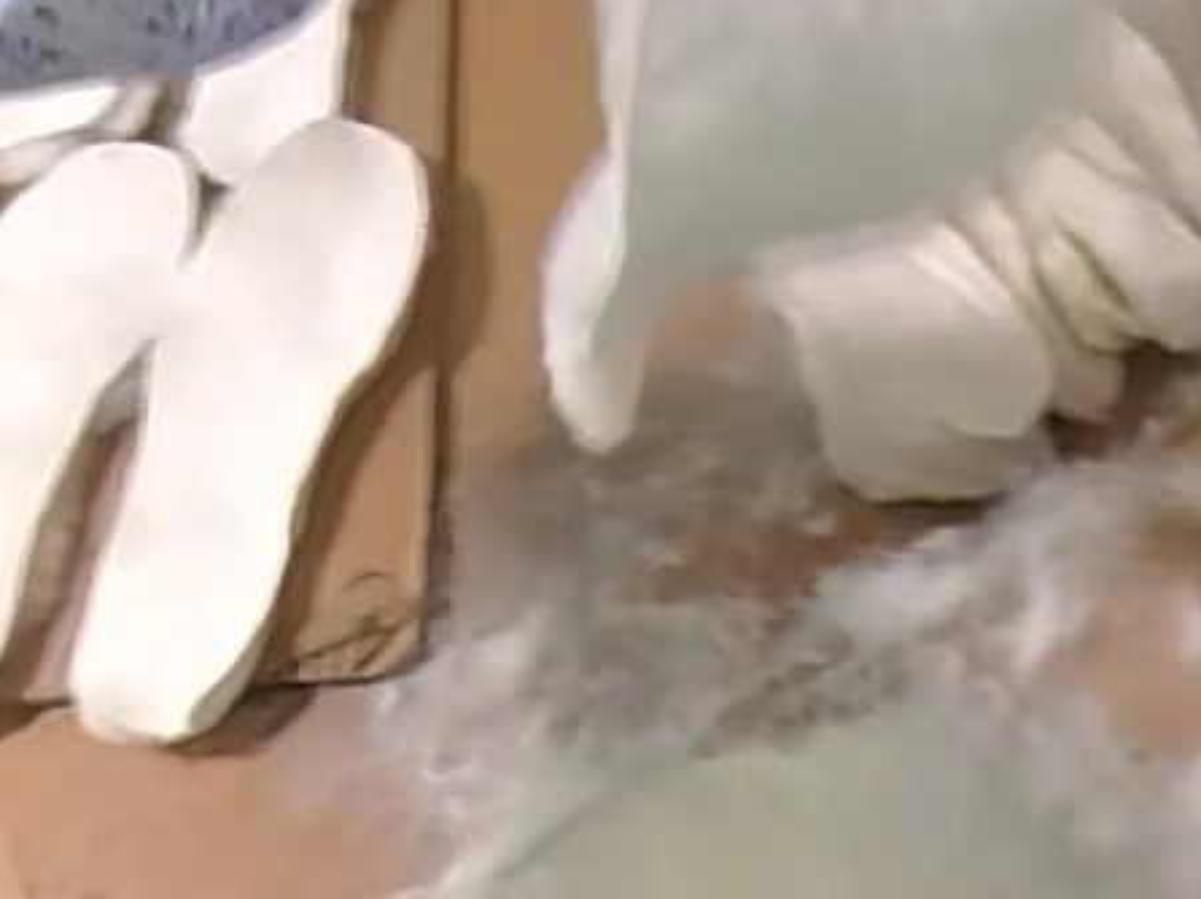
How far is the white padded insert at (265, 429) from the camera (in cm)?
58.5
